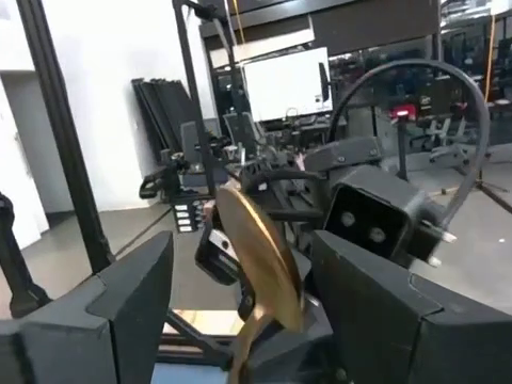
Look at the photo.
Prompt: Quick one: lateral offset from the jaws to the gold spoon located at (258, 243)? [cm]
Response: right 0.5

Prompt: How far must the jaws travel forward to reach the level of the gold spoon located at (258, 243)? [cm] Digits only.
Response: 2.1

